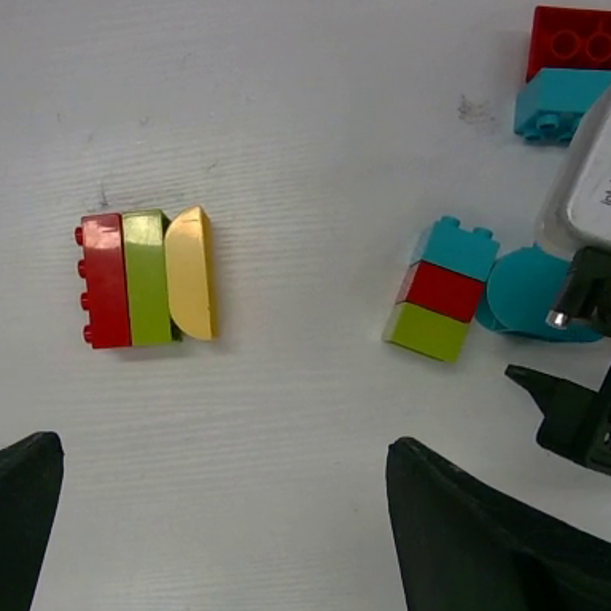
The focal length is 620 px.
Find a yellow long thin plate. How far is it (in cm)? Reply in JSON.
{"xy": [190, 233], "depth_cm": 29.1}
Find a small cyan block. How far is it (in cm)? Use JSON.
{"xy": [557, 97], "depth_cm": 27.7}
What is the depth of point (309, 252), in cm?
31.8
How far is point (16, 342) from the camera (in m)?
0.331
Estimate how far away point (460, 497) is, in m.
0.102
